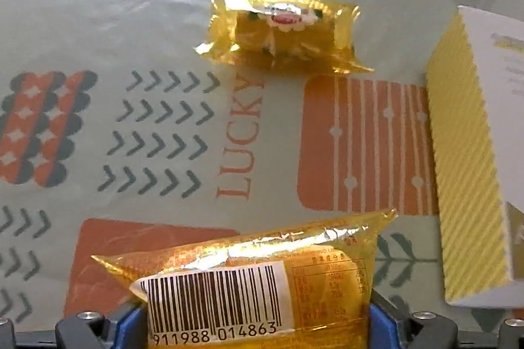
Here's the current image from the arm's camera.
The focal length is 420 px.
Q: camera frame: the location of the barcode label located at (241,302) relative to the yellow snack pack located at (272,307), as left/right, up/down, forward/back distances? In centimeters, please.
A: Left 0.9 cm, then up 0.2 cm, then back 0.0 cm.
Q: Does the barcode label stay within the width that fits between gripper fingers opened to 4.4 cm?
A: Yes.
